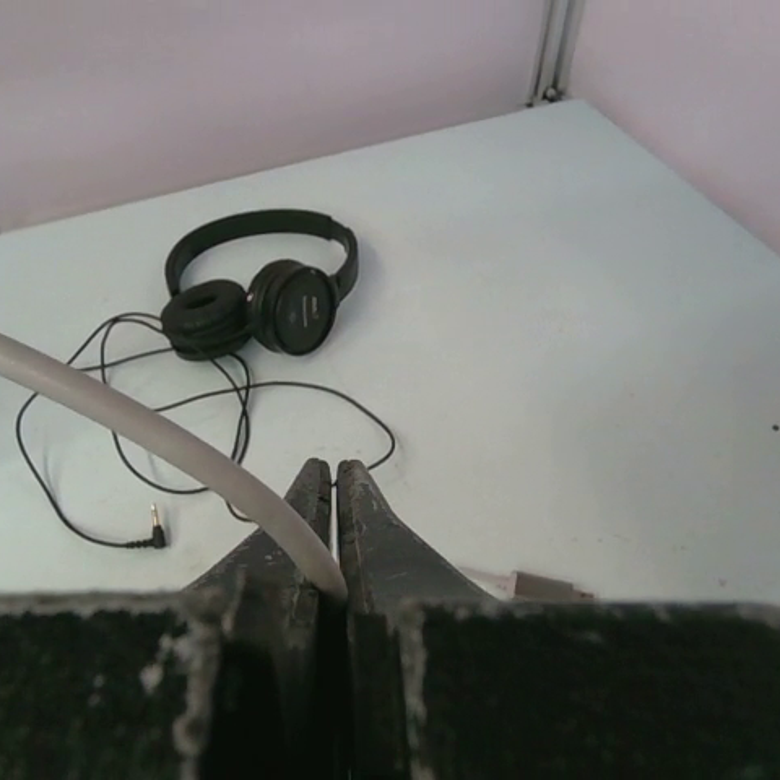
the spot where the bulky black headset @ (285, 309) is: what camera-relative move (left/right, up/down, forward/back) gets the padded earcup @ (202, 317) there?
Right 6.0 cm, up 0.5 cm and back 0.4 cm.

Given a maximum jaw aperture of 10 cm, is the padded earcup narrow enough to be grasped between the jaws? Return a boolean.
True

